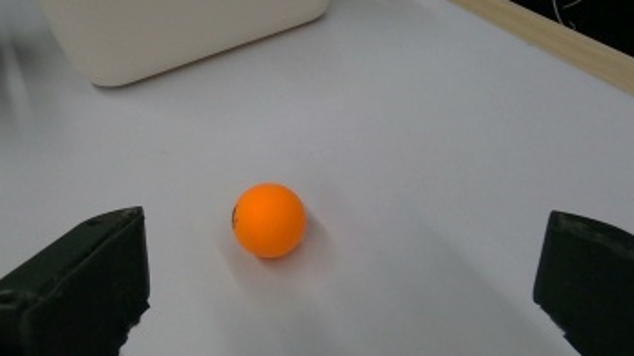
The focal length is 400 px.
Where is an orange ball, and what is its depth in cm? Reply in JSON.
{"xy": [267, 214], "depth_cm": 19.7}
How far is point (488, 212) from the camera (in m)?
0.23
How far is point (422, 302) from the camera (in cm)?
20.2
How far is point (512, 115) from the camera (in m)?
0.29
